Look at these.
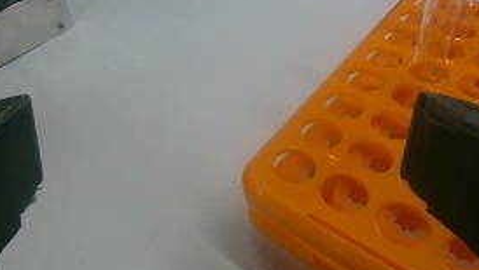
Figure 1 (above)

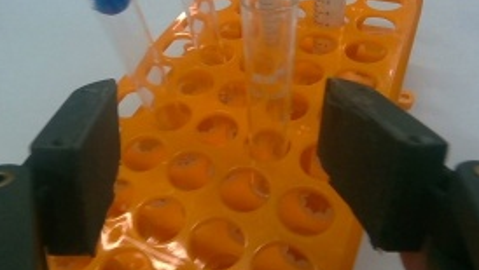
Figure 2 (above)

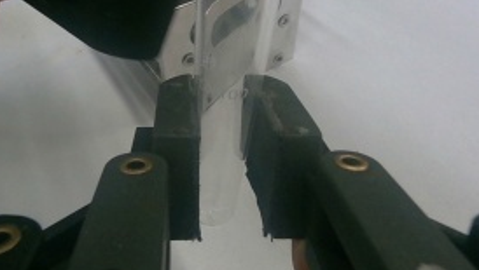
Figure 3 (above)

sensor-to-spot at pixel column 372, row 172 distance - 3 inches
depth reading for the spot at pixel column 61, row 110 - 10 inches
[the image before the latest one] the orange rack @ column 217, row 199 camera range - 5 inches
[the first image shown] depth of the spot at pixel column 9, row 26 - 12 inches
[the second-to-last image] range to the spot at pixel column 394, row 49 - 7 inches
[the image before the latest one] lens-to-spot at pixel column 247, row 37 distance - 4 inches
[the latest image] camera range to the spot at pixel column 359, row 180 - 3 inches
